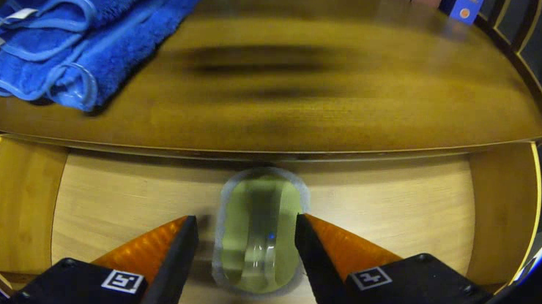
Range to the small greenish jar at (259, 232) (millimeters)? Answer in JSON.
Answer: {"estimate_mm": 183}
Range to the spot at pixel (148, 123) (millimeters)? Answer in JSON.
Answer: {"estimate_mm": 105}
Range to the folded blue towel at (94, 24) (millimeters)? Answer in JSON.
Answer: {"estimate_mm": 86}
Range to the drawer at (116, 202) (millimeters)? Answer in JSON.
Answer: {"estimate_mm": 198}
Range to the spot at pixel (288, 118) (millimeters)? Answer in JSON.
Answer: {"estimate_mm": 108}
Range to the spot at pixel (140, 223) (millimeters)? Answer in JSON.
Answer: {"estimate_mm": 191}
